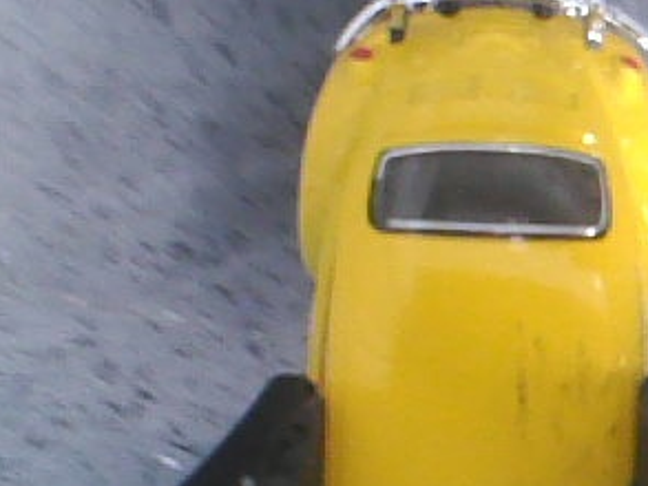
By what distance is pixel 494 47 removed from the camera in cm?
12.5

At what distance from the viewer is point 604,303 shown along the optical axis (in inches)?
4.37

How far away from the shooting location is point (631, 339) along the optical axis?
0.365 feet

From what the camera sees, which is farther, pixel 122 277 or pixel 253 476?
pixel 122 277

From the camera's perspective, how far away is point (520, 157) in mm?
116

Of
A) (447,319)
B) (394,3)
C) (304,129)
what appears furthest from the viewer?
(304,129)

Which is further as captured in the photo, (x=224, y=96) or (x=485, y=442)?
(x=224, y=96)

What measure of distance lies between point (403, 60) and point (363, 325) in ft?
0.109

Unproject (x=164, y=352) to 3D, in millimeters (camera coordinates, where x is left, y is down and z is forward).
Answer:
(25, 17, 181)

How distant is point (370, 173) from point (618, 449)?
3.9 centimetres

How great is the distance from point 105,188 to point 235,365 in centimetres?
3.5

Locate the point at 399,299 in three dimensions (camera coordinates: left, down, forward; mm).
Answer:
(-8, 6, 113)

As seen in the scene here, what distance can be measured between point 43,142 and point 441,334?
0.308 ft

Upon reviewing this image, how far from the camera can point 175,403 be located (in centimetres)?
18.2

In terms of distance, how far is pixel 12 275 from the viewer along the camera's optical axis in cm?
18.8

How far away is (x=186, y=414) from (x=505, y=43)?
87 mm

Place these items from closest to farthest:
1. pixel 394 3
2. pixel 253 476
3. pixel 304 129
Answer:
pixel 253 476
pixel 394 3
pixel 304 129

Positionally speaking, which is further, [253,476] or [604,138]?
[604,138]

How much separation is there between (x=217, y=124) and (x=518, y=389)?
0.079m

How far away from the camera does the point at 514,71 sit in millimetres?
122

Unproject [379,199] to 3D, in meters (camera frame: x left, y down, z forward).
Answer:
(-0.006, -0.005, 0.117)

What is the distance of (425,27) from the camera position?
13.0cm

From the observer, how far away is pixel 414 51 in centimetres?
12.7
